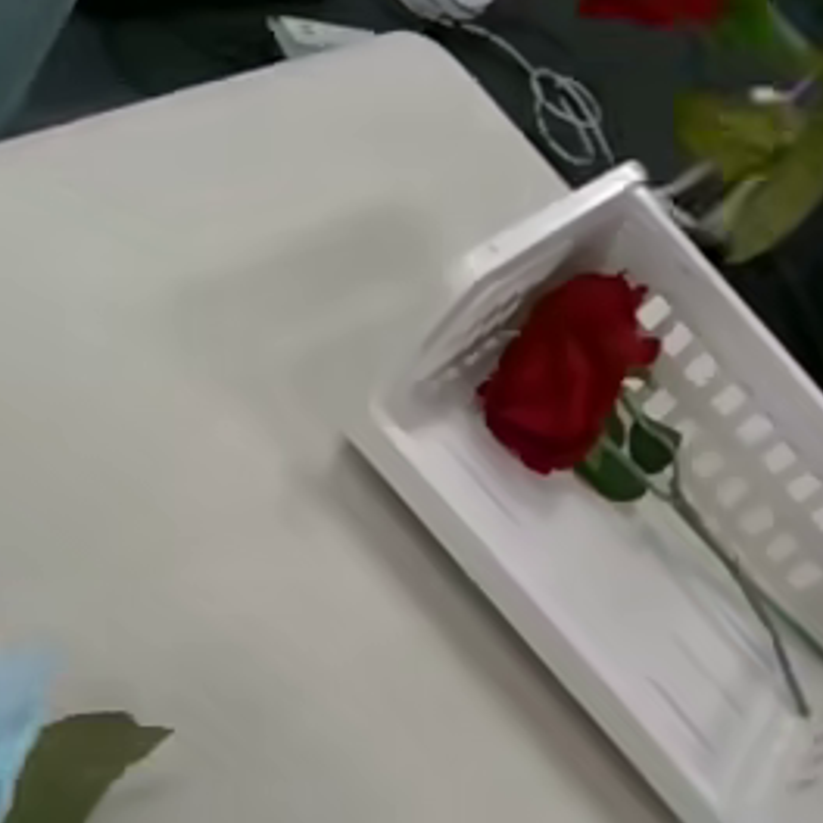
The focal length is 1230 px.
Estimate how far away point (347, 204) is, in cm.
78.1
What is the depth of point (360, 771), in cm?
56.4
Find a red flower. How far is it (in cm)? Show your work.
Pixel: (559, 381)
Opposite edges: (513, 449), (628, 282)
Apparent span = √((628 - 513)² + (449 - 282)²) = 203 px
Physical span ≈ 11.8 cm
Depth = focal length · physical span / apparent span = 1230 · 11.8 / 203 = 71.5 cm
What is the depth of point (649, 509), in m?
0.792
